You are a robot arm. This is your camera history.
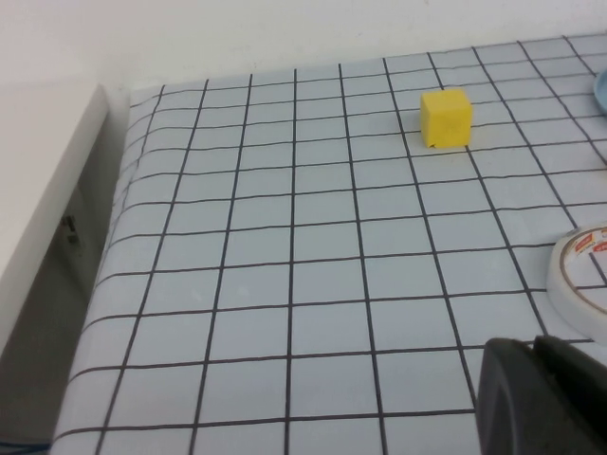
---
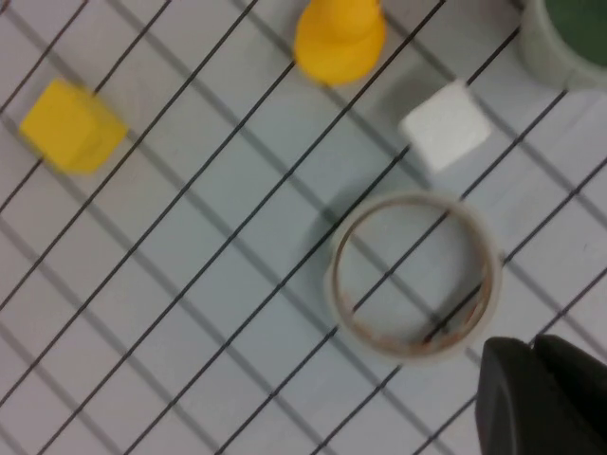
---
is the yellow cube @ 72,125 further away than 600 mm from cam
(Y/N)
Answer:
N
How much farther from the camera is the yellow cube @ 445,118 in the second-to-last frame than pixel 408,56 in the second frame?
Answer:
154 mm
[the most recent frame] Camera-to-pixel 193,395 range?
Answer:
357 mm
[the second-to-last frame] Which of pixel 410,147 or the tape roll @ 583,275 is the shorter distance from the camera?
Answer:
the tape roll @ 583,275
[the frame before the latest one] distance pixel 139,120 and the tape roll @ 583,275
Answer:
443 mm
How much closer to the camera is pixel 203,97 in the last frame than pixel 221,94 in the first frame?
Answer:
274 mm
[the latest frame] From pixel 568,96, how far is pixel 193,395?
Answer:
276 mm
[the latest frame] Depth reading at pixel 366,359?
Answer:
336 mm
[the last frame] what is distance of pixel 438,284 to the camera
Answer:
327 mm
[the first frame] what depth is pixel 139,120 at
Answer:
602 mm
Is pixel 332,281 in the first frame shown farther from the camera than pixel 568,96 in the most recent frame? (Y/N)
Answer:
Y
